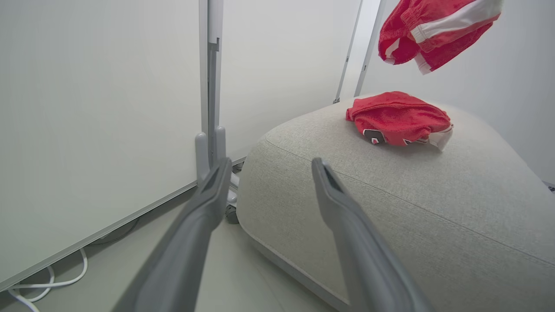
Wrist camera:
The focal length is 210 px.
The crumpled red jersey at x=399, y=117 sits 35 cm from the camera.
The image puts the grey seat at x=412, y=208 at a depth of 29 cm.
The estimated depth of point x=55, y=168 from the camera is 37 cm.
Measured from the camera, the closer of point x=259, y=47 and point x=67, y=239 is point x=67, y=239.
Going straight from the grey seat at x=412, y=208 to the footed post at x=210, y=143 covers 59 cm.
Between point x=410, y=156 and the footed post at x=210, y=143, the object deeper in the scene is the footed post at x=210, y=143.
